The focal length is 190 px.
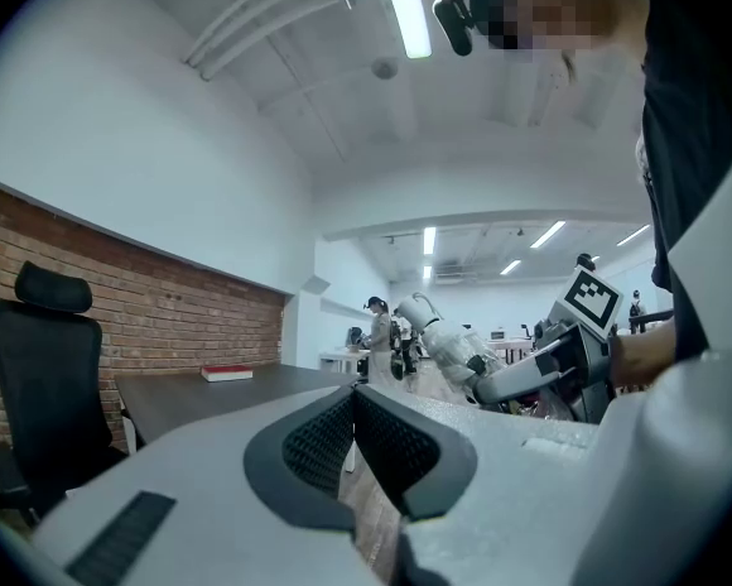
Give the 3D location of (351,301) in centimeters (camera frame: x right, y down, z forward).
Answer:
(-26.0, 14.9, 341.3)

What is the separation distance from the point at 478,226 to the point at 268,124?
14.266 ft

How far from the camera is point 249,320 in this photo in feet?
4.873

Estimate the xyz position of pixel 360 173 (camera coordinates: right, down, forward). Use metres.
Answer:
(-0.058, -1.475, 2.116)

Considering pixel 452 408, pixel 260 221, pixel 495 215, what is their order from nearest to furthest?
pixel 452 408, pixel 260 221, pixel 495 215

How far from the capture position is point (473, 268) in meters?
5.969

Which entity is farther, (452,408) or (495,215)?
(495,215)

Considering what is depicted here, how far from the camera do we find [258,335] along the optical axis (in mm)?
1564

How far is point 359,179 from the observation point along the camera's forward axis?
2.102m

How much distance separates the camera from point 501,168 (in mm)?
1628

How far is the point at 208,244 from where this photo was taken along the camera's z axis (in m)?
1.014

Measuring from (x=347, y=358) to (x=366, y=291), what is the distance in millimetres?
2174

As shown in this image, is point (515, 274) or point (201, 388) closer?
point (201, 388)

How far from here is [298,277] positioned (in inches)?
76.53

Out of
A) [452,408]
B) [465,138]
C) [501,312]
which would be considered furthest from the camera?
[501,312]

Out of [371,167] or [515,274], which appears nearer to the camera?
[371,167]

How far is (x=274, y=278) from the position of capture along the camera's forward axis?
1.641m

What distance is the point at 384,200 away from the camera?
1.952 metres

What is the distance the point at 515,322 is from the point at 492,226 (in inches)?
141.36

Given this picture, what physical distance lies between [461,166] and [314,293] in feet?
7.298

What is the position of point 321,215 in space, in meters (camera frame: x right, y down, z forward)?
(-0.536, -0.939, 2.155)

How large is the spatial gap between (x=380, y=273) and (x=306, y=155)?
4.013 m

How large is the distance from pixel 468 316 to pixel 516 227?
3266 mm
